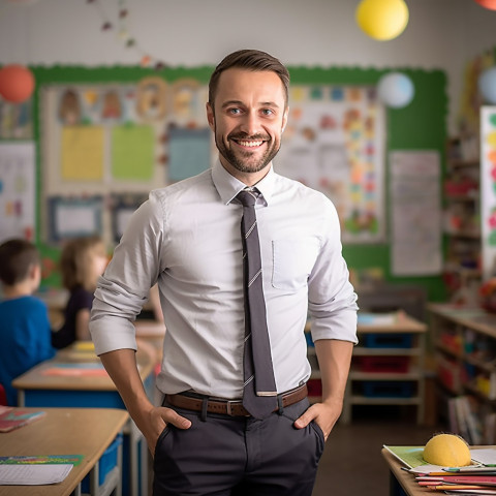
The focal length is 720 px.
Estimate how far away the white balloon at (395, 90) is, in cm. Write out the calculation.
Endpoints: (377, 90), (414, 90)
Real size ~ 30.5 cm
Apparent size = 414 - 377 = 37 px
Depth = focal length * real size / apparent size = 720 * 30.5 / 37 = 593.5 cm
